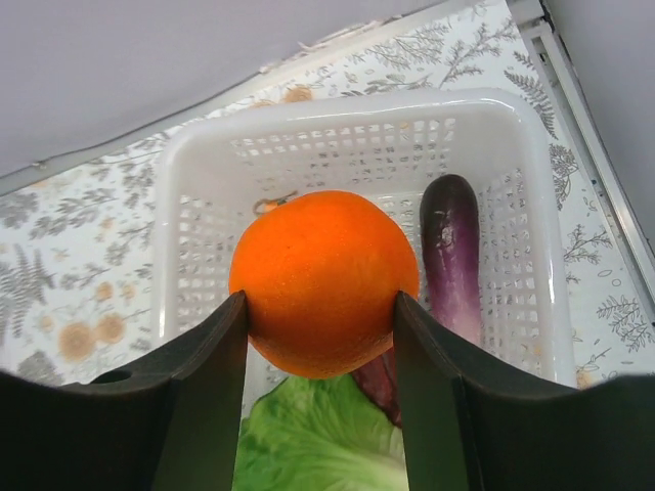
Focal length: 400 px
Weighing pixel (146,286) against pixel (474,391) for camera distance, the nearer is pixel (474,391).
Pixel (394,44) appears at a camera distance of 38 cm.
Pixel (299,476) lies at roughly 26 cm from the camera.
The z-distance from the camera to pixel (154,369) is 8 cm.
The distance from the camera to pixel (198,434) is 8 cm.
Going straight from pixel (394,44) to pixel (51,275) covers 42 cm.
